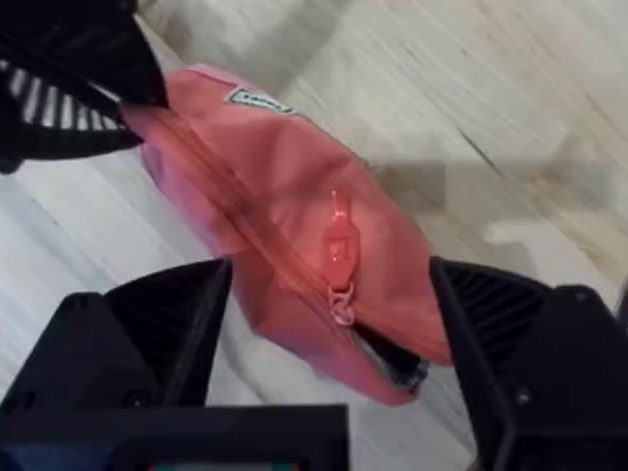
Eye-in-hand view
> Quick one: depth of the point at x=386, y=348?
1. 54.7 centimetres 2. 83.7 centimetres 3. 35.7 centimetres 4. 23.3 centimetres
4.
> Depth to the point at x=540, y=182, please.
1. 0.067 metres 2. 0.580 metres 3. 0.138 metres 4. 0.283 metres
4.
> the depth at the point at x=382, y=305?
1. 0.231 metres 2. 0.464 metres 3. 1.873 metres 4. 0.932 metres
1.
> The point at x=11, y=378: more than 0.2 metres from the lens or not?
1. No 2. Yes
2.
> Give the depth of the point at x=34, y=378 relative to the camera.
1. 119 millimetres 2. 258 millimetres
1.
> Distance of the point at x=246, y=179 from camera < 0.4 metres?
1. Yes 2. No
1.
